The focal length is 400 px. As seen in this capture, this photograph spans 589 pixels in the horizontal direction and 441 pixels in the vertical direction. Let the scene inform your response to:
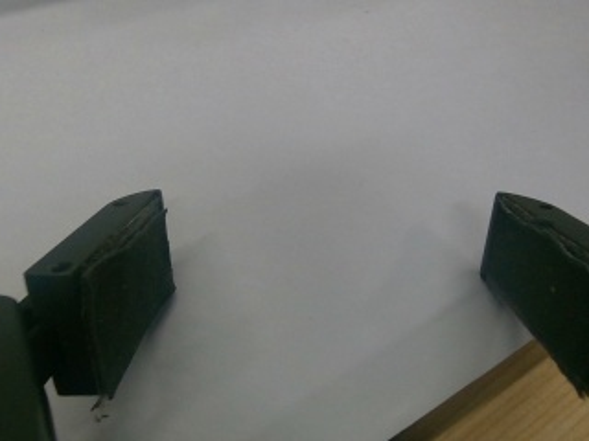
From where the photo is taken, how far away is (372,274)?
0.341 feet

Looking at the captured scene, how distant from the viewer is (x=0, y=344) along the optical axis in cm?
5.0

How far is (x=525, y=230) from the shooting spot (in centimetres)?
7.1

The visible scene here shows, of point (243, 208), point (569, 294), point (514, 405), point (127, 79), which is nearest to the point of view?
point (569, 294)

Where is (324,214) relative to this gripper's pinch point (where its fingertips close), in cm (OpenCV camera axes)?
(-0.4, -0.8, 0.2)

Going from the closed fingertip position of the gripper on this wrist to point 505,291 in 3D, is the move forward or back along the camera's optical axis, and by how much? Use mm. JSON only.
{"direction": "back", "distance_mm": 30}

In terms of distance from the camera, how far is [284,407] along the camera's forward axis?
86mm

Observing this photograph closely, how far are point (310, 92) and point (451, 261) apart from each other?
7.8 cm

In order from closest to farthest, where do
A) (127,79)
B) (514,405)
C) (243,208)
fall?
(514,405)
(243,208)
(127,79)

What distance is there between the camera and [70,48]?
157 mm

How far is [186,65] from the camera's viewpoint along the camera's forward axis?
0.152 metres

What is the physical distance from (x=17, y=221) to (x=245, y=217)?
0.209 ft

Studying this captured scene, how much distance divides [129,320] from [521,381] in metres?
0.081

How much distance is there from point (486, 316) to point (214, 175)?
8.5cm

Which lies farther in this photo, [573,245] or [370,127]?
[370,127]

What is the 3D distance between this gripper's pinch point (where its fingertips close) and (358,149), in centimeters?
3.4

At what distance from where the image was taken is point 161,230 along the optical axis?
86 mm

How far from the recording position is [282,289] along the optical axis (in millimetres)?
101

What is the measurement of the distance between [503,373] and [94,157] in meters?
0.128

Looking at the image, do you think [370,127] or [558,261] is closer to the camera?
[558,261]

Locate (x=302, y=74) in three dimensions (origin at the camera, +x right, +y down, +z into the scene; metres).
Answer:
(0.003, -0.055, 0.150)

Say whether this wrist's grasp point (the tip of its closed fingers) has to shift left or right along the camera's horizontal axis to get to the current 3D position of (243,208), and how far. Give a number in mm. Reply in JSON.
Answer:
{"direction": "left", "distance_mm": 27}

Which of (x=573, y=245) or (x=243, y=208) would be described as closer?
(x=573, y=245)

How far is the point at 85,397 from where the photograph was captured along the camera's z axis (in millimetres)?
86

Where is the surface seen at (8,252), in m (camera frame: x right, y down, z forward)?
(-0.076, 0.009, 0.106)

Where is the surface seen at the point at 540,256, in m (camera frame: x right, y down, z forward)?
(0.042, 0.006, 0.067)
